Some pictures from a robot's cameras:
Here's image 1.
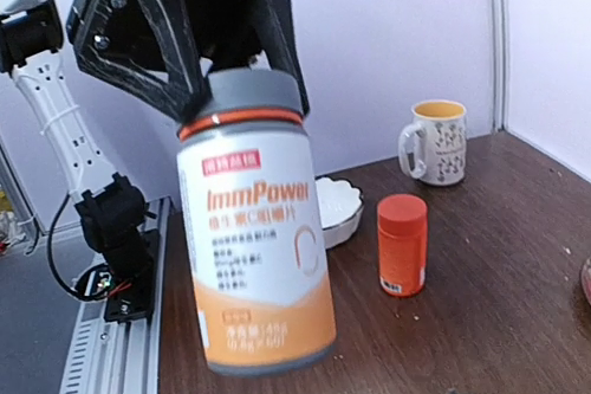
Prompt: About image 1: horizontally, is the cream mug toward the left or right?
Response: right

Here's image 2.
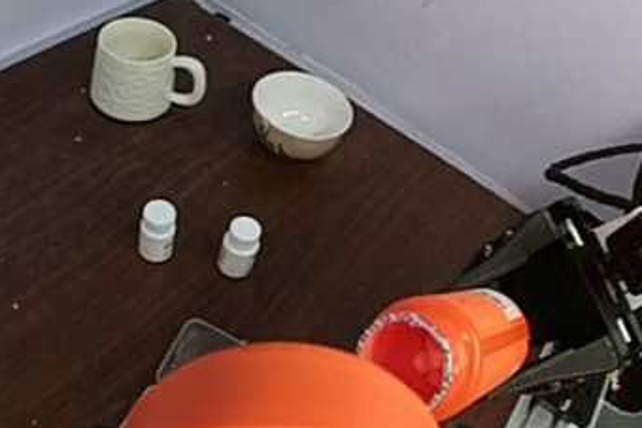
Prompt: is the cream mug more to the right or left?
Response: left

